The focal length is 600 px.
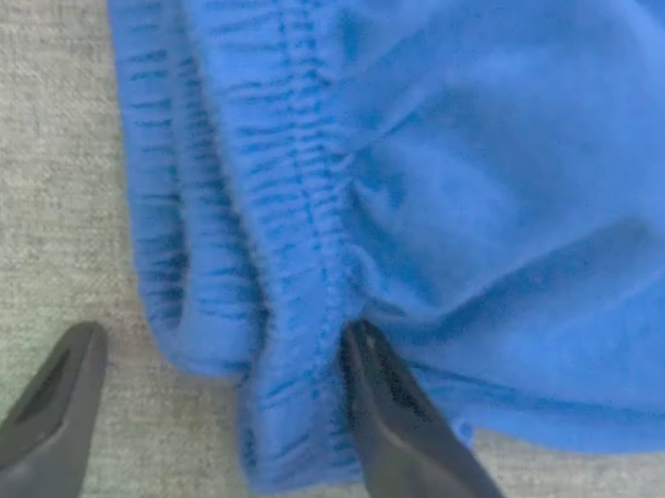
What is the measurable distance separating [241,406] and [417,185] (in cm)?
4.5

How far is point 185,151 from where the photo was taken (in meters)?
0.093

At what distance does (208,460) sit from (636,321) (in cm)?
7.6

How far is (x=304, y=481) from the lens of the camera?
0.319ft

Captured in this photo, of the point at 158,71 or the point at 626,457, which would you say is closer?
the point at 158,71

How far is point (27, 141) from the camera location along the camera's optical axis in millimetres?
95

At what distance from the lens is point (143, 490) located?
0.304 feet

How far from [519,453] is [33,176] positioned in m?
0.097

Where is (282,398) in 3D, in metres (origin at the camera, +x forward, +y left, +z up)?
(0.094, 0.008, -0.023)

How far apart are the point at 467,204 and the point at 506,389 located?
0.107ft

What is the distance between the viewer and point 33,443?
0.070 meters

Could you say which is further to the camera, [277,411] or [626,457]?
[626,457]

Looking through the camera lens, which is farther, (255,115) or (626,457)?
(626,457)

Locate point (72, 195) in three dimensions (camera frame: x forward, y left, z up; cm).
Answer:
(9.5, 4.3, 1.0)

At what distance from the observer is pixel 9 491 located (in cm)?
6.4

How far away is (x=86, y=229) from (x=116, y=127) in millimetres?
18

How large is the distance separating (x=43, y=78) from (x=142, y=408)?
0.059 m

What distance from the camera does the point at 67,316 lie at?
0.093 m

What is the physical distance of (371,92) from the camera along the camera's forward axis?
0.333 feet

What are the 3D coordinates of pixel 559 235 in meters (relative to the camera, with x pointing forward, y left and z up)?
(0.103, -0.034, 0.002)

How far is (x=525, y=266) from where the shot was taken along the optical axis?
10.5 centimetres
